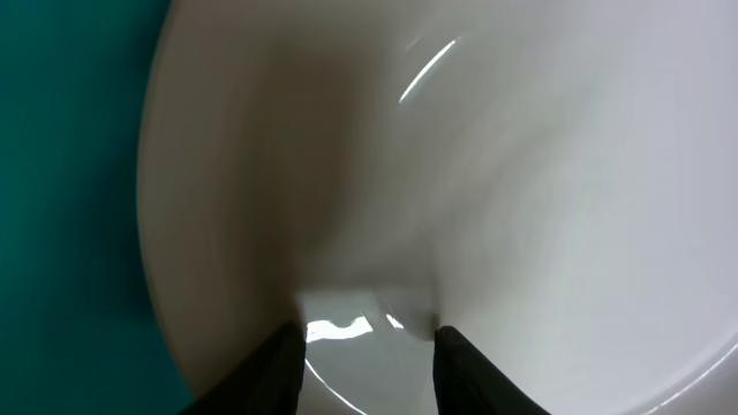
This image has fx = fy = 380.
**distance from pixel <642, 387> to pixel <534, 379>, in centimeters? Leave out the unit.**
4.5

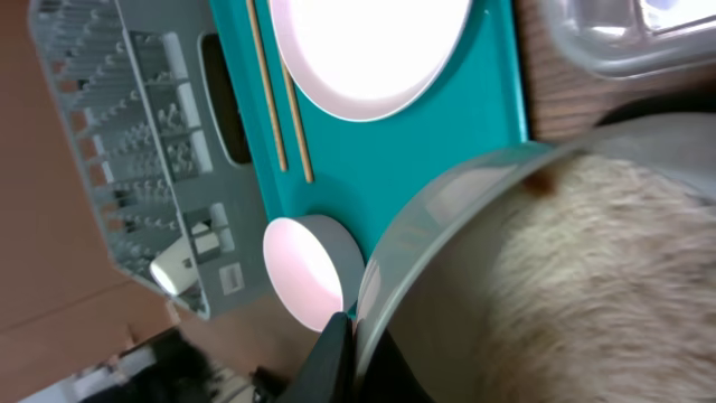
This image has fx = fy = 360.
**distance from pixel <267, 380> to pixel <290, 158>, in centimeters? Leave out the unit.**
42.7

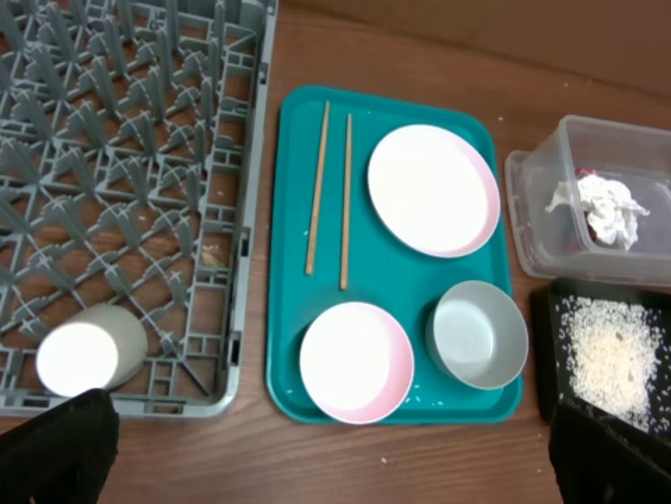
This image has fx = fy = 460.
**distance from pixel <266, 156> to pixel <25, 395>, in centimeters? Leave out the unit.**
34.4

